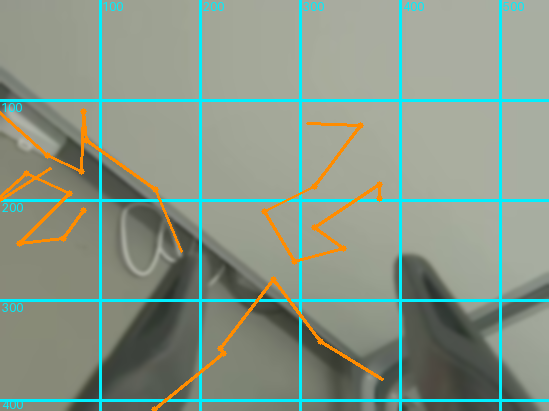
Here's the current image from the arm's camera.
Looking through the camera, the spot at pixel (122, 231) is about 81.1 cm away.
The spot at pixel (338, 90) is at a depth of 67.2 cm.
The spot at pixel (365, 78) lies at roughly 65.8 cm from the camera.
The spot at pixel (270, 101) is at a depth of 69.3 cm.
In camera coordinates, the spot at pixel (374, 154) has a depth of 71.6 cm.
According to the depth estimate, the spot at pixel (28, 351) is 59.4 cm from the camera.
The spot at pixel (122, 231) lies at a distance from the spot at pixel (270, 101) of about 31.9 cm.
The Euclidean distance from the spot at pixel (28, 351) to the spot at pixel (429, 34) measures 61.1 cm.
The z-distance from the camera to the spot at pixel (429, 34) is 61.8 cm.
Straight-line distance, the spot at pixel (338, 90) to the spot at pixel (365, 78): 3.9 cm.
